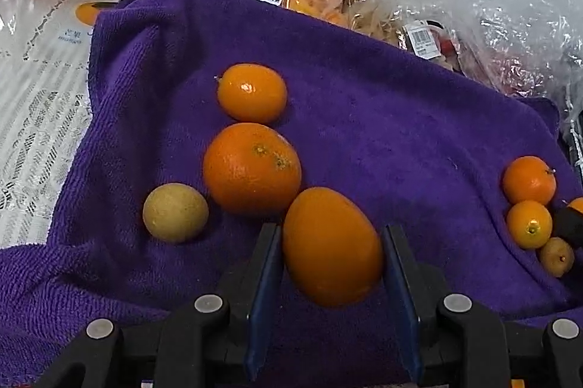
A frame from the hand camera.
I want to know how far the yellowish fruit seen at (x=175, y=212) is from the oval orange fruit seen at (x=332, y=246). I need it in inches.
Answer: about 2.3 in
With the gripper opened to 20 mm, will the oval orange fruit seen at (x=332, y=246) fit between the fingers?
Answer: no
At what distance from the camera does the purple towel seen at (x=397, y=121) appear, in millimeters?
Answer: about 258 mm
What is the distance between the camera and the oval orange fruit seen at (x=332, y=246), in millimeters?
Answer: about 105 mm
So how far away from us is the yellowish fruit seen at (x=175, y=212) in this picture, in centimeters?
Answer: about 12.2 cm
